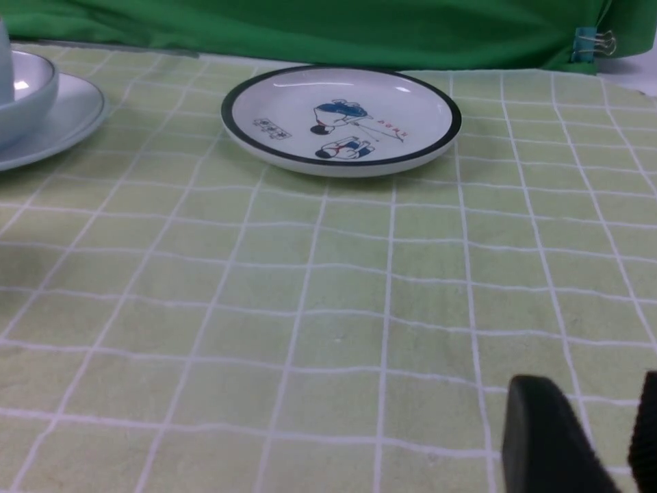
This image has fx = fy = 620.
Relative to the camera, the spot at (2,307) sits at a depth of 345 mm.
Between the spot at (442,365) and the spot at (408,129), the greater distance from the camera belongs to the spot at (408,129).
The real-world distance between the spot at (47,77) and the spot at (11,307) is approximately 218 mm.
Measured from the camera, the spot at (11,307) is 345 mm away.
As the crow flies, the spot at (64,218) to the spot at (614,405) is 343 mm.
